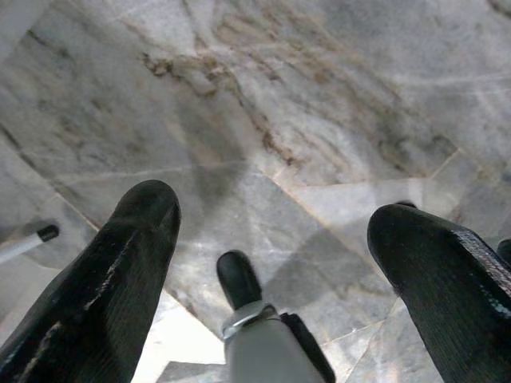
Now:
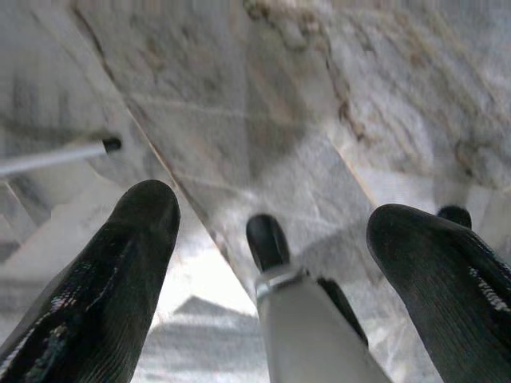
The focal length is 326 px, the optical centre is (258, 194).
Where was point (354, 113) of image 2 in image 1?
[277, 141]
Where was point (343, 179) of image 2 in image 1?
[285, 205]
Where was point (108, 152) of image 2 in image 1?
[45, 240]
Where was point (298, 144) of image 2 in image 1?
[233, 183]
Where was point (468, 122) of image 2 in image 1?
[383, 122]
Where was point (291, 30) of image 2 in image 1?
[197, 78]
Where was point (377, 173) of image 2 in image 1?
[314, 190]
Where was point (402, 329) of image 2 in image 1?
[381, 334]
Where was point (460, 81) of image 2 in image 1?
[365, 87]
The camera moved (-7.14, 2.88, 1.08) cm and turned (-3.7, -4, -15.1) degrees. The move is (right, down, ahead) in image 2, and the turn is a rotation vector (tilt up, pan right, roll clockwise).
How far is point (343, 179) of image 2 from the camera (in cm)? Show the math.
Match in image 1: (285, 205)
Lens distortion: small
Corrected for the turn = (285, 205) rotated by (3.7, 4, 15.1) degrees = (307, 194)
Disparity in x = 307 - 343 = -36 px
Pixels from centre = 307 - 258 = 49 px
Depth = (focal length * move right - pixels from centre * move ahead) / disparity = (326 * (-7.14) - 49 * 1.08) / (-36) = (-2327.64 - 52.92) / (-36) = -2380.56 / (-36) = 66.1 cm
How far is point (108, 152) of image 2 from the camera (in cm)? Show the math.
Match in image 1: (45, 240)
Lens distortion: small
Corrected for the turn = (45, 240) rotated by (3.7, 4, 15.1) degrees = (75, 166)
Disparity in x = 75 - 108 = -33 px
Pixels from centre = 75 - 258 = -183 px
Depth = (focal length * move right - pixels from centre * move ahead) / disparity = (326 * (-7.14) - (-183) * 1.08) / (-33) = (-2327.64 - (-197.64)) / (-33) = -2130 / (-33) = 64.5 cm
